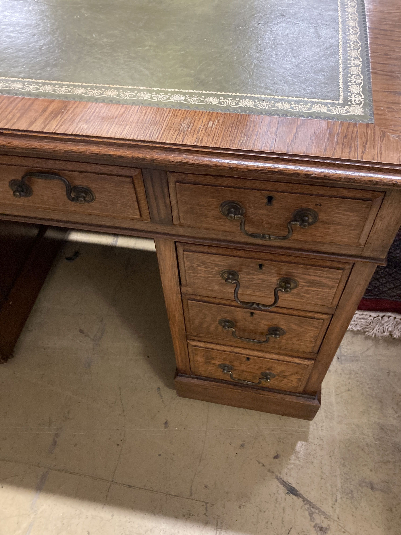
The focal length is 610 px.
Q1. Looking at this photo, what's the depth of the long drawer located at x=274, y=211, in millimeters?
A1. 913 millimeters.

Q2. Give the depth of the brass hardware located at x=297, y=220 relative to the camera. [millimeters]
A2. 911 millimeters.

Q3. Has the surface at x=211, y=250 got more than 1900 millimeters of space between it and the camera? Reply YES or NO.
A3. NO.

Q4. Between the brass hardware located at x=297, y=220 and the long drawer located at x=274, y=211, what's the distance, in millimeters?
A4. 36 millimeters.

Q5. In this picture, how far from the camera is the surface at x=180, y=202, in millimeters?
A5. 939 millimeters.

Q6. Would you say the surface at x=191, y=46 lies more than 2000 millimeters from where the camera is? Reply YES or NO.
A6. NO.

